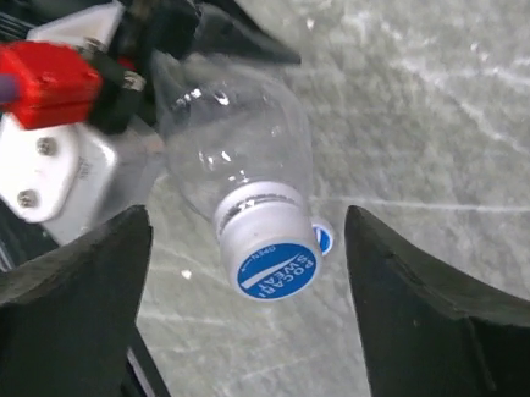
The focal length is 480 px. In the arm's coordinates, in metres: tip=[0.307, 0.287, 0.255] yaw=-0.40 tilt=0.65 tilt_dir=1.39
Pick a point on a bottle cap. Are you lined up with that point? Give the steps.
Bottle cap: at (271, 255)
Where the gripper would land, going straight down: (246, 218)
Gap right in the picture ≈ 0.010 m
Gap up in the picture ≈ -0.006 m
Picture right, in the arm's axes = (cos(yaw), sin(yaw)) = (cos(-0.40), sin(-0.40)) = (0.921, -0.389)
Picture up, in the arm's axes = (-sin(yaw), cos(yaw)) = (0.389, 0.921)
Move = gap right × picture right + gap up × picture up = 0.010 × (0.921, -0.389) + (-0.006) × (0.389, 0.921) = (0.007, -0.009) m
Target = tip + move = (0.307, 0.287) + (0.007, -0.009) = (0.314, 0.278) m
Distance to move = √(0.007² + (-0.009)²) = 0.011 m
Lined up (within 0.02 m)? 0.011 < 0.02, so yes
